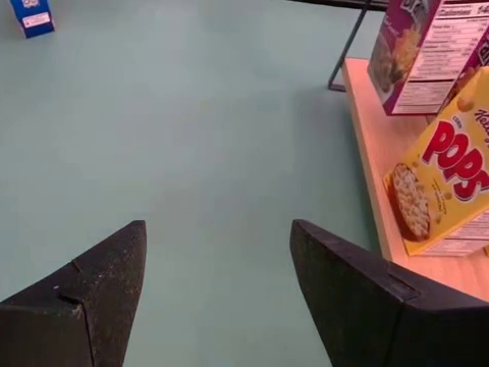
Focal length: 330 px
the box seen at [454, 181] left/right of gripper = Right.
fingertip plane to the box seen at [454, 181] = 100mm.
